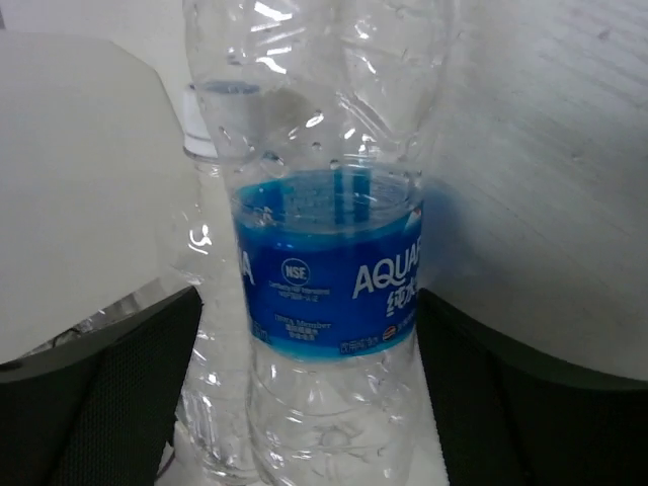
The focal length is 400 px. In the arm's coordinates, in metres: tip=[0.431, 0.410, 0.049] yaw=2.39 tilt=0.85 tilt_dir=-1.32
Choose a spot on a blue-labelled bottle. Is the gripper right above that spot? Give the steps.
Blue-labelled bottle: pixel (324, 272)
Spot straight below the gripper: (307, 293)
Offset right in the picture ≈ 0.031 m
Offset up in the picture ≈ 0.032 m
Picture right, in the arm's axes = (cos(yaw), sin(yaw)) = (cos(2.39), sin(2.39)) = (-0.731, 0.683)
Picture up, in the arm's axes = (-sin(yaw), cos(yaw)) = (-0.683, -0.731)
Move = offset right × picture right + offset up × picture up = 0.031 × (-0.731, 0.683) + 0.032 × (-0.683, -0.731) = (-0.045, -0.002) m
New position = tip + move = (0.431, 0.410) + (-0.045, -0.002) = (0.386, 0.408) m
Length of the move = √((-0.045)² + (-0.002)²) = 0.045 m
Lined up (within 0.02 m)? 0.045 ≥ 0.02, so no
